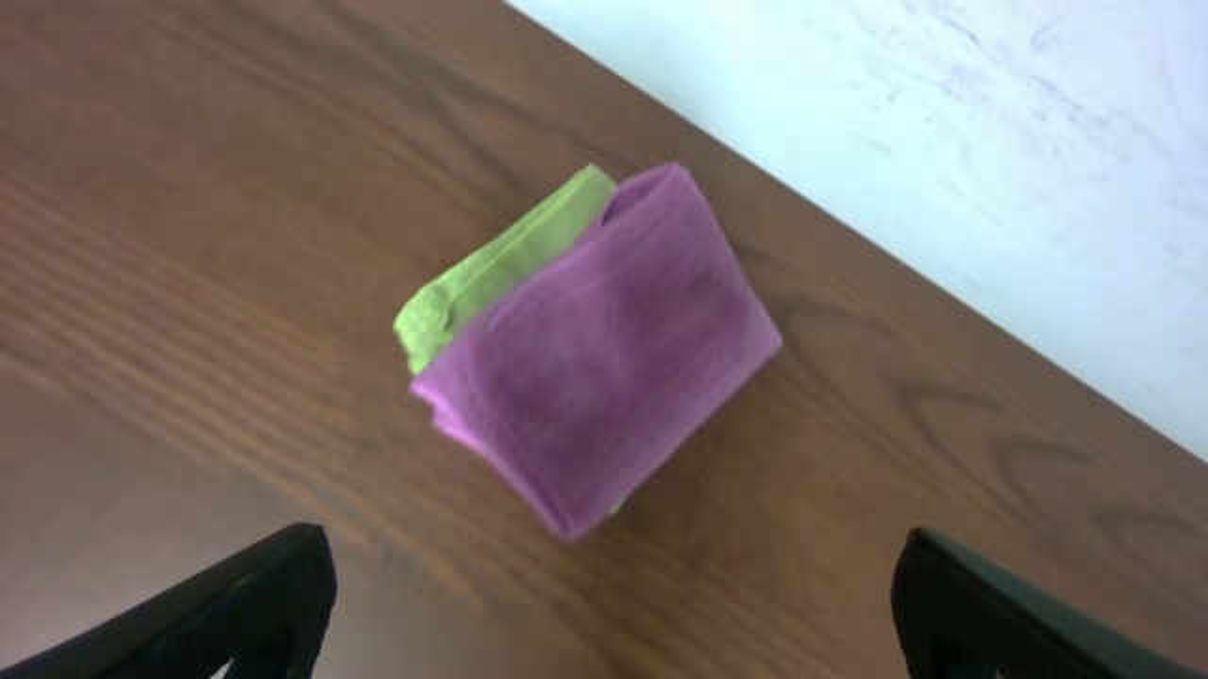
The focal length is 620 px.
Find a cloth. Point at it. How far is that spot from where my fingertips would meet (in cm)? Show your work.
Where the fingertips would meet: at (602, 557), depth ≈ 9.5 cm
Cloth: at (586, 374), depth ≈ 27.9 cm
Ahead = object depth - fingertip depth = 27.9 - 9.5 = 18.4 cm
Right of the fingertips ≈ -0.9 cm
Down from the fingertips ≈ -1.8 cm
Total distance = √(ahead² + right² + down²) = √(18.4² + (-0.9)² + (-1.8)²) = 18.5 cm
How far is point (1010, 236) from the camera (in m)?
0.447
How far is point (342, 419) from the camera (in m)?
0.315
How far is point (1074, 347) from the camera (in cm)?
49.8
